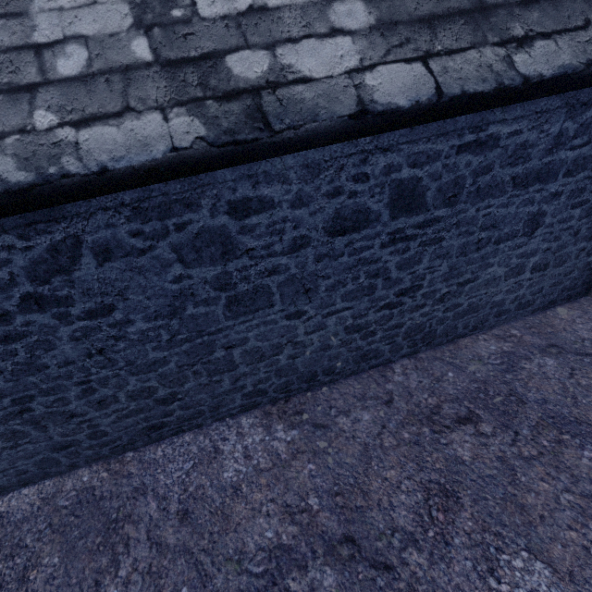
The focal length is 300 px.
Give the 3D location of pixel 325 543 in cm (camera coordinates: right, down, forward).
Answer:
(24, 207, 247)

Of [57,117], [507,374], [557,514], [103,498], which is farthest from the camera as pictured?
[507,374]

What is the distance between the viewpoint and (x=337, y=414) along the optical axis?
3.38m

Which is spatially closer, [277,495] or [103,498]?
[277,495]

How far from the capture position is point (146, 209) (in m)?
2.08

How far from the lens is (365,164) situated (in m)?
2.34

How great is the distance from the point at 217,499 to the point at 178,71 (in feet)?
11.7

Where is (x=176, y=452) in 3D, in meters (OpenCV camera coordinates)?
(-1.34, 1.75, 3.30)

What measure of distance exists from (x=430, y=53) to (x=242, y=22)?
1347 millimetres

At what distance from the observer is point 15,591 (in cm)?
253

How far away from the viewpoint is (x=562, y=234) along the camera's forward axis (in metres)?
3.42

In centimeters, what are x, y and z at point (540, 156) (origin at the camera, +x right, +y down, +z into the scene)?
(228, -130, 275)

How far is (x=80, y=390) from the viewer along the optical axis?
2760mm

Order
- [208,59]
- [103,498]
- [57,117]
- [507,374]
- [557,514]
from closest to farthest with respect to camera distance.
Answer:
[57,117] < [208,59] < [557,514] < [103,498] < [507,374]

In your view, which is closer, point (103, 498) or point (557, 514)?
point (557, 514)

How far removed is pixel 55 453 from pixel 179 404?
4.44 feet

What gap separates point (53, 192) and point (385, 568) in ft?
11.5

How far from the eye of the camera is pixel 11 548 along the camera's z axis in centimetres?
279

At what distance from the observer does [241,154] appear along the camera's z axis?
1.90m

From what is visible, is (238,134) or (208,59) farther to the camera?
(208,59)

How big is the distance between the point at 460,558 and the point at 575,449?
1.54 m

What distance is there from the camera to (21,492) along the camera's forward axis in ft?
10.5

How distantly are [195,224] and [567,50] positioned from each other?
10.1ft
